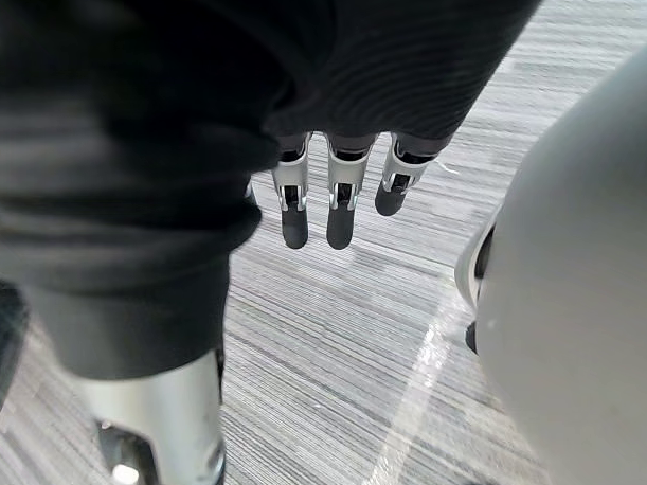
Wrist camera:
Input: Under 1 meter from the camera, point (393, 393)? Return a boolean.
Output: True
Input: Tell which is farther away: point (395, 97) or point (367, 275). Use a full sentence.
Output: In terms of distance to the camera, between point (395, 97) and point (367, 275) the larger belongs to point (367, 275).
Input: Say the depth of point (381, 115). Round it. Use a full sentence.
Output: Looking through the camera, point (381, 115) is about 0.08 meters away.
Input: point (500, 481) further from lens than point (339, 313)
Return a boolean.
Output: False
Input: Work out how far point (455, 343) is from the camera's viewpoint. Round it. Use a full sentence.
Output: Measured from the camera, point (455, 343) is 0.51 meters away.
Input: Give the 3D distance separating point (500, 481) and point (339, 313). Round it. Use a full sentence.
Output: As the crow flies, point (500, 481) to point (339, 313) is 0.34 meters.
